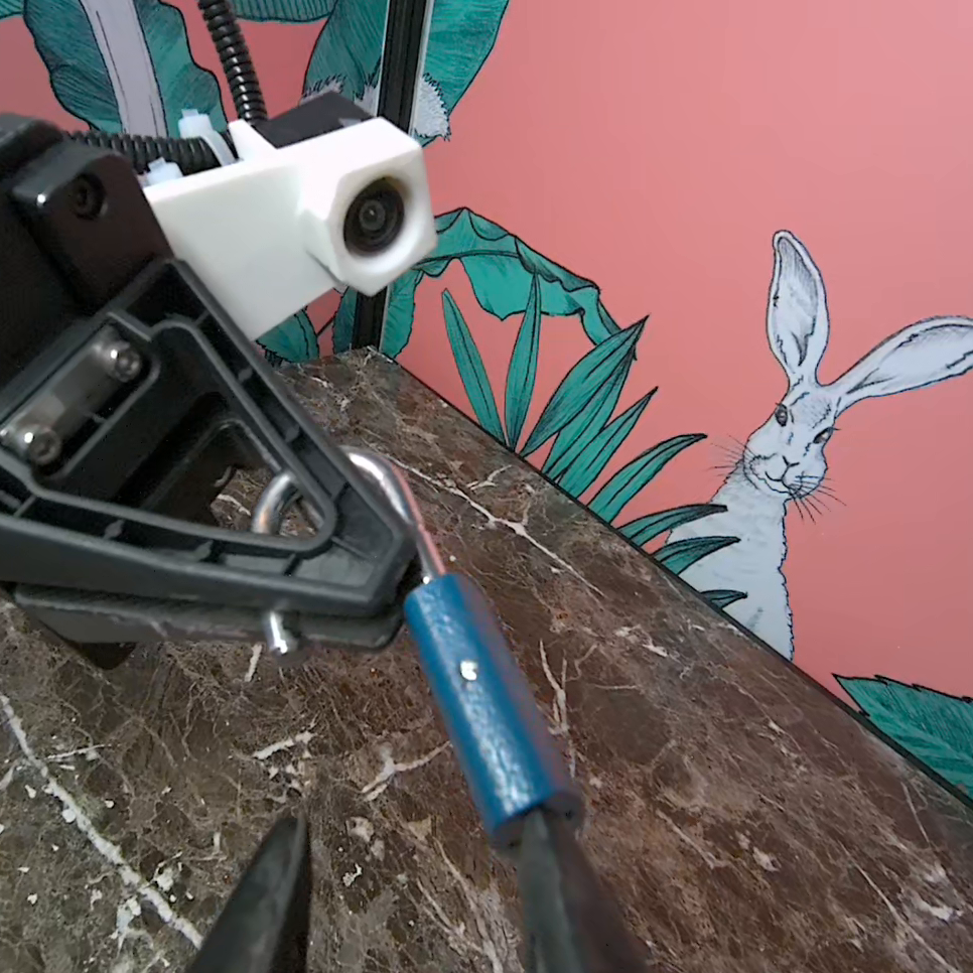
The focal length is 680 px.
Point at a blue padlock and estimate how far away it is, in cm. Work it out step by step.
Location: (483, 704)
Endpoints: (419, 654), (499, 622)
Apparent span = √((499 − 419)² + (654 − 622)²) = 86 px
True span ≈ 1.3 cm
Depth = focal length × true span ÷ apparent span = 680 × 1.3 ÷ 86 = 10.3 cm
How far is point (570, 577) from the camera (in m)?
0.610
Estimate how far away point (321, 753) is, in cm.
43.6
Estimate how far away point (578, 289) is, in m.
0.692
